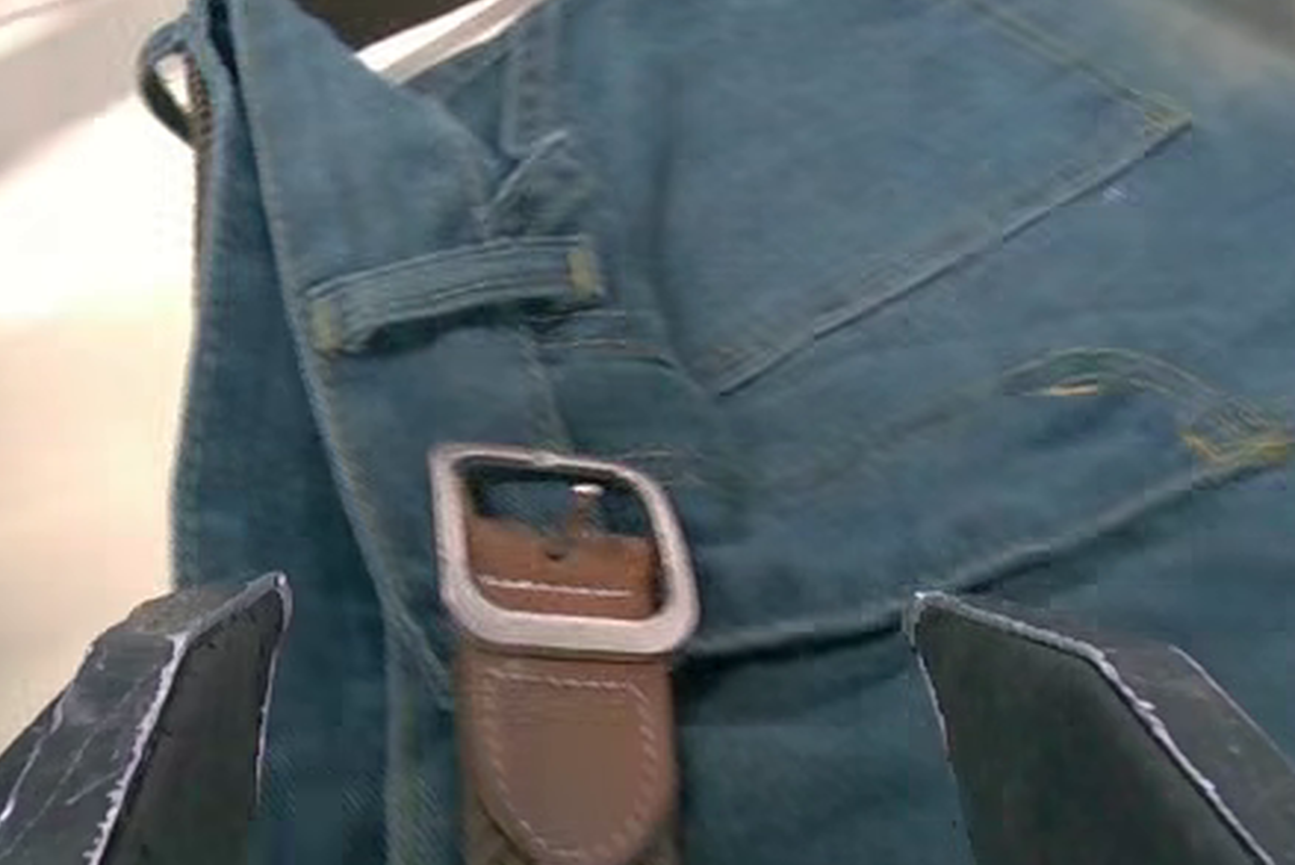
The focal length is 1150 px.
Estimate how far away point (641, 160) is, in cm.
27.7
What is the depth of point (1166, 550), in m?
0.199
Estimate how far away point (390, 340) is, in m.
0.202
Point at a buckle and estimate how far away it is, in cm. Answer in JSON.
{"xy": [561, 636], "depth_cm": 16.5}
